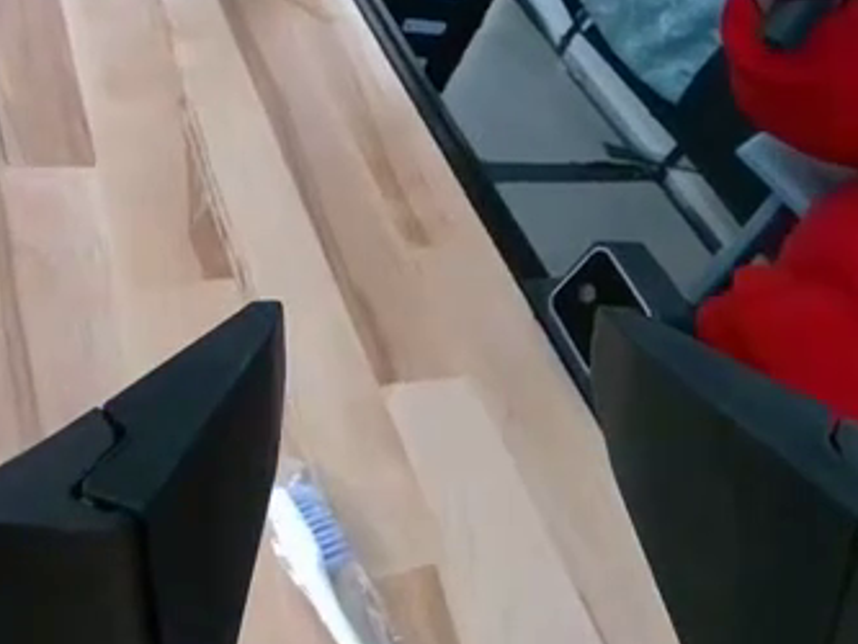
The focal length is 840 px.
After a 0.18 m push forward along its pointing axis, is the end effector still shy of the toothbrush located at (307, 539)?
no
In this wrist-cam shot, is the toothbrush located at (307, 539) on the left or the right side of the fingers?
left
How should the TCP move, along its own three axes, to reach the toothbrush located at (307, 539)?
left 0.030 m, then down 0.136 m, then forward 0.119 m
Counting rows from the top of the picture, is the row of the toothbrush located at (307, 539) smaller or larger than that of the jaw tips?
larger
